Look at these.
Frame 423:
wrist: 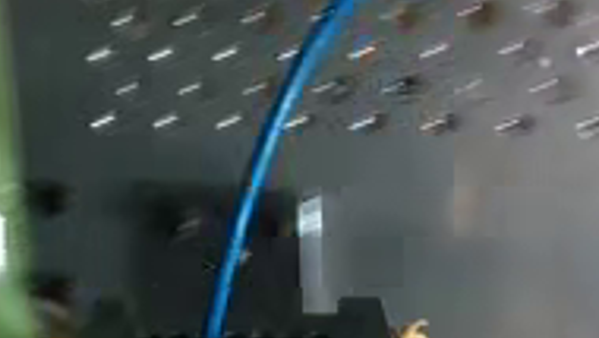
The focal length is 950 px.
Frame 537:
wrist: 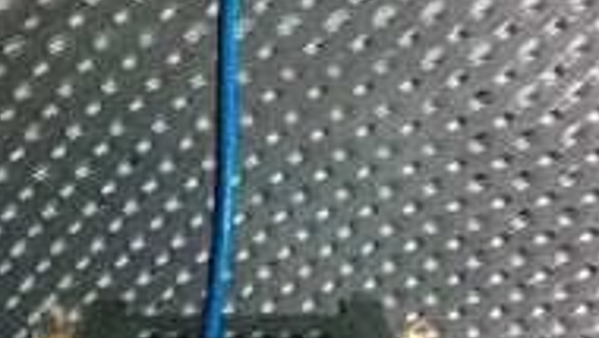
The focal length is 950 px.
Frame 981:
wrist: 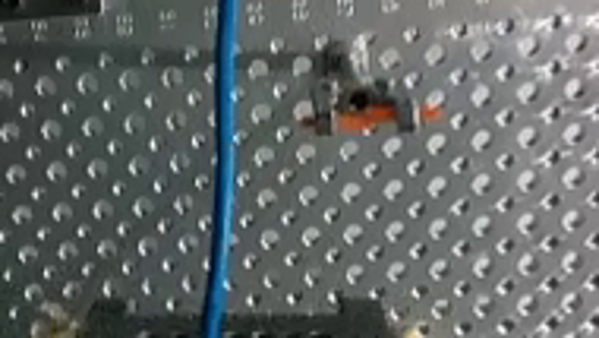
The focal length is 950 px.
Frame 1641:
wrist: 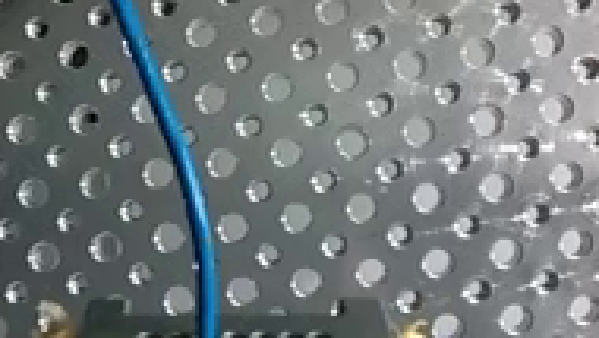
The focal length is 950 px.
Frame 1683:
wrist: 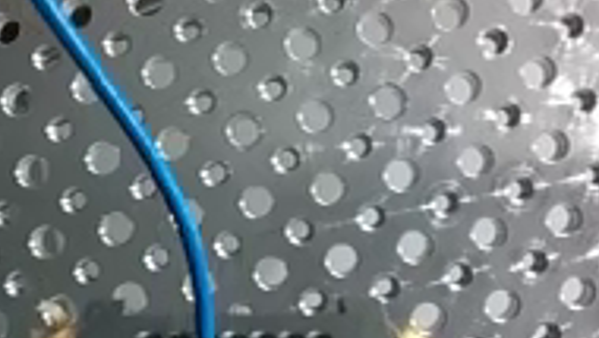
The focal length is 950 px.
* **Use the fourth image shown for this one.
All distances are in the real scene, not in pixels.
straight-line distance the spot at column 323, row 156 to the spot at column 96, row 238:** 7.5 centimeters
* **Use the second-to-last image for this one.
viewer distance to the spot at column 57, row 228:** 29.0 centimeters
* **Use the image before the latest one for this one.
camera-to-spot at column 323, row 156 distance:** 29.1 centimeters
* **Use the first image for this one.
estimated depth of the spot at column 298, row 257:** 27.8 centimeters
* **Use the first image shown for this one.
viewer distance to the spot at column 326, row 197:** 28.0 centimeters
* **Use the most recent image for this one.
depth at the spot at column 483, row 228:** 26.5 centimeters
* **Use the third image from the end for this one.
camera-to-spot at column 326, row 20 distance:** 43.4 centimeters
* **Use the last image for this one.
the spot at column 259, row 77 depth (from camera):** 26.2 centimeters
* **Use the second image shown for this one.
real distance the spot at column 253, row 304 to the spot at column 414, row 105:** 12.7 centimeters
